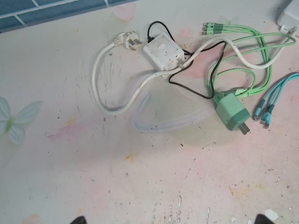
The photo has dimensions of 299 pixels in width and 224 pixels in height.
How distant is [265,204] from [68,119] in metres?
0.36

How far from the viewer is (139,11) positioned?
0.41 meters

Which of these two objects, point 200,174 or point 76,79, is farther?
point 76,79

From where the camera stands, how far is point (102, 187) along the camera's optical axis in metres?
0.28

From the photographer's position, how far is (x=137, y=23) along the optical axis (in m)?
0.40

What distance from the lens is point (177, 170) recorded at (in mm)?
269

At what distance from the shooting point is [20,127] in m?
0.36

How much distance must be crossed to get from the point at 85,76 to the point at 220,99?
272mm

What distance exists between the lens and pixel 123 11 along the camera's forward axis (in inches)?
16.30

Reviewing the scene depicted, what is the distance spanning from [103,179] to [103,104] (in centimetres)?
12.9

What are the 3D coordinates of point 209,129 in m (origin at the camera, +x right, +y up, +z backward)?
(0.106, -0.030, -0.281)

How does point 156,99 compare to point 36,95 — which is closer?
point 156,99

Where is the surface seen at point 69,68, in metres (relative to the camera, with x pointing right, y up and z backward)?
(-0.166, 0.084, -0.387)

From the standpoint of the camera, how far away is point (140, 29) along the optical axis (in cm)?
38.8

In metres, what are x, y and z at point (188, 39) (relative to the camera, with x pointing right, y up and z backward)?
(0.083, 0.140, -0.357)

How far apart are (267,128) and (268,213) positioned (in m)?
0.12

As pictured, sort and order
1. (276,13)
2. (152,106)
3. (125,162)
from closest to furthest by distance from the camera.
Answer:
(125,162), (152,106), (276,13)

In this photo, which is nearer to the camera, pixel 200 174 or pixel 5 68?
pixel 200 174

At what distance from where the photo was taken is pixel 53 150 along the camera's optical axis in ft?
1.07

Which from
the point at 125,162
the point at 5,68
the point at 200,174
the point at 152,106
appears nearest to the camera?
the point at 200,174

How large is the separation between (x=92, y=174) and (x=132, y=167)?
0.226 feet

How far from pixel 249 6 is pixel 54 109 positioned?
0.45m

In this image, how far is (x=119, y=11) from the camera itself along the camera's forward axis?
1.367ft
